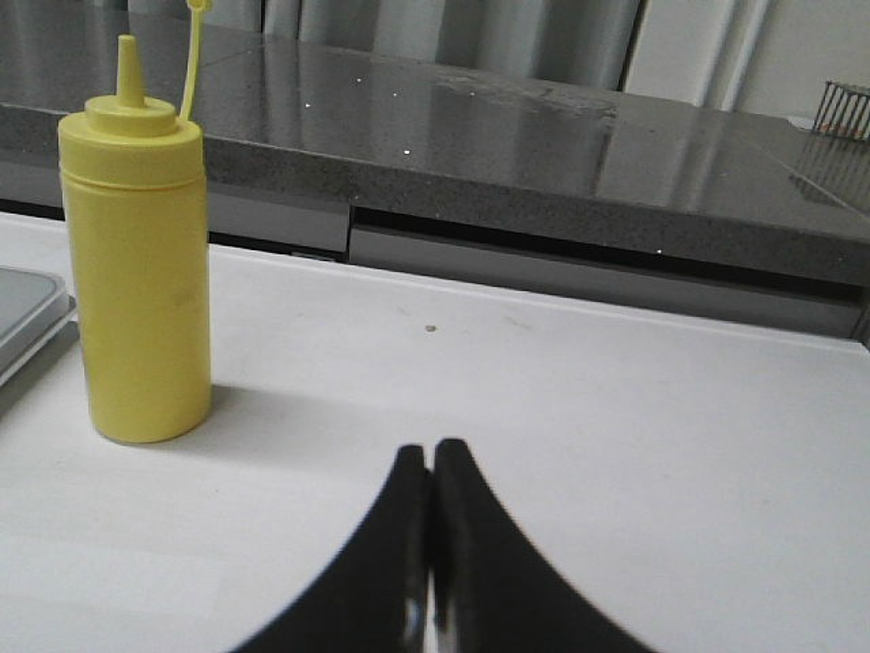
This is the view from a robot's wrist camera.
(1) Work out how long the bottle is. Give it in cm. Digits only.
Solution: 19.8
(2) From where this photo was taken, how far away is the bottle? Give it in cm. Digits only.
Solution: 28.5
